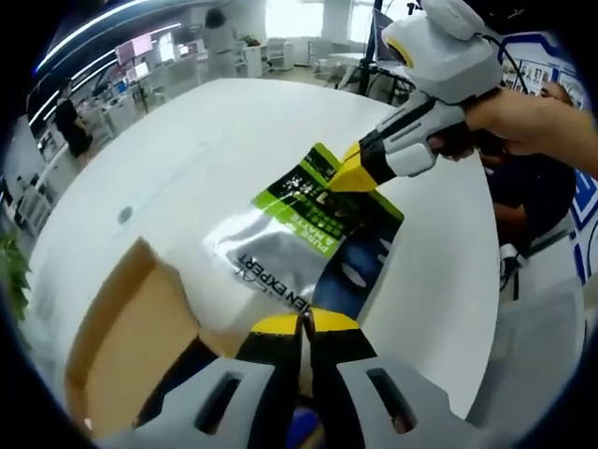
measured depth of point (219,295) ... 18 centimetres
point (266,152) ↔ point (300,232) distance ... 23 centimetres
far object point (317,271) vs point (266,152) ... point (266,152)
